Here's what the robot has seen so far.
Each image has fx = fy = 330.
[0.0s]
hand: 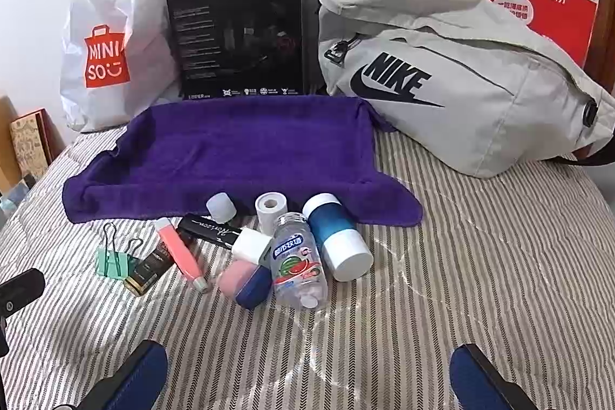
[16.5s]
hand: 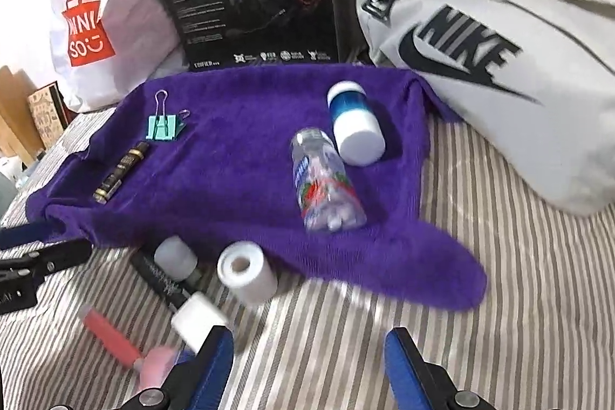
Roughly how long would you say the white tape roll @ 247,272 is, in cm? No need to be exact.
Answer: 4 centimetres.
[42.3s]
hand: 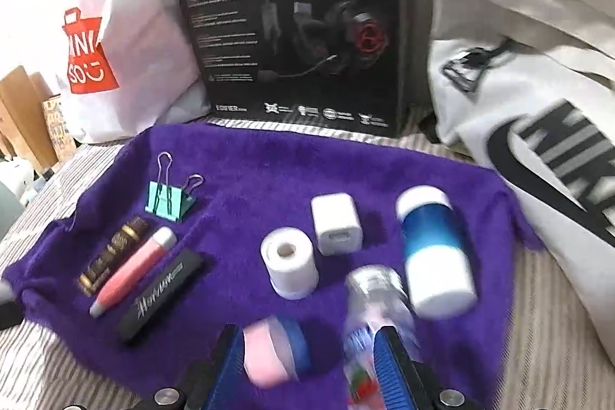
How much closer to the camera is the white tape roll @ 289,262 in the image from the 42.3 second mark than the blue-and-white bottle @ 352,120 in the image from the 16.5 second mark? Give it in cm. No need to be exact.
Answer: 5 centimetres.
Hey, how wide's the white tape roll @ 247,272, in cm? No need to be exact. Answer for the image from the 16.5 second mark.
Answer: 3 centimetres.
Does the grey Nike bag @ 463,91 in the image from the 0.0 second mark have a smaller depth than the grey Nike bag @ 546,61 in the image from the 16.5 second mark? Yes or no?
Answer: No.
